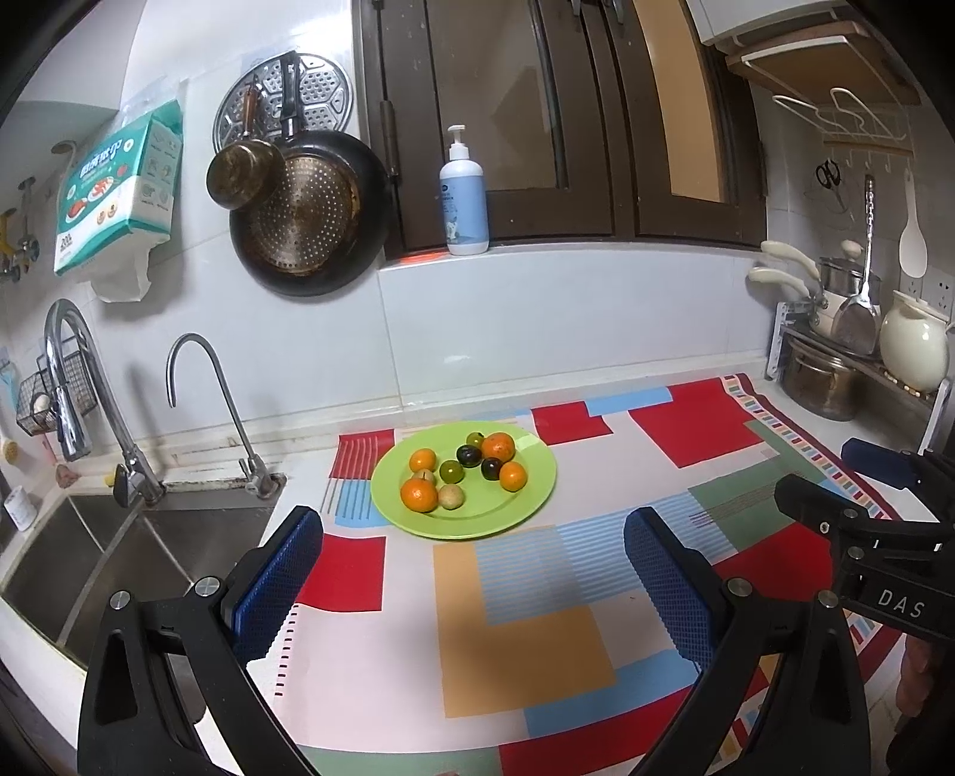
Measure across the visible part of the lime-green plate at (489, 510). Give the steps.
True span ≈ 21.3 cm
Edges: (371, 480), (555, 480)
Span in the image = 555 - 371 = 184 px
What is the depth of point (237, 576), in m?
0.069
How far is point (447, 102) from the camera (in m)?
0.412
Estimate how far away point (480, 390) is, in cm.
53.7
